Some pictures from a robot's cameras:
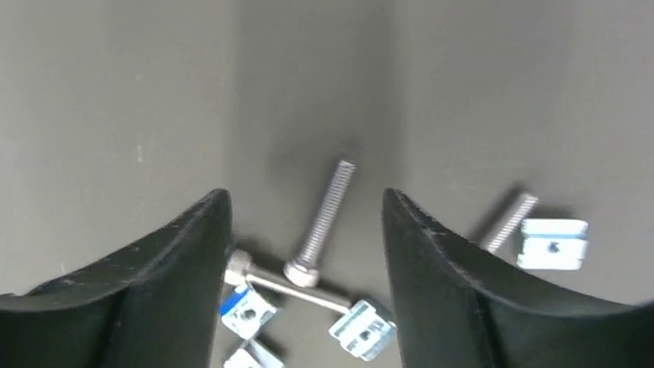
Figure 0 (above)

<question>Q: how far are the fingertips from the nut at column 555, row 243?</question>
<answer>I'd put it at 3.5 inches.</answer>
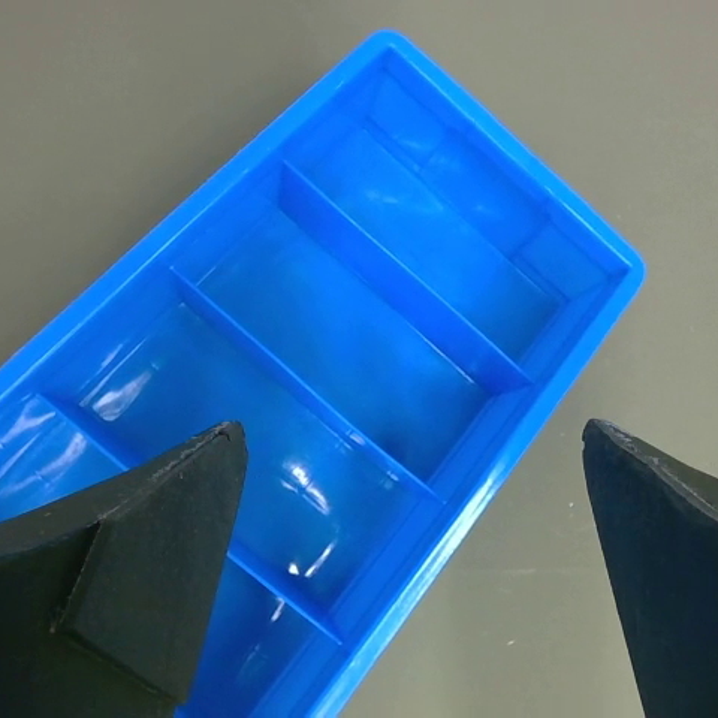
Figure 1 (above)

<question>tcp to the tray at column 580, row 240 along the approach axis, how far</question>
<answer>Still 7.3 inches.</answer>
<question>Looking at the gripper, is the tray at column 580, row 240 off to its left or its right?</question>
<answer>The tray at column 580, row 240? right.</answer>
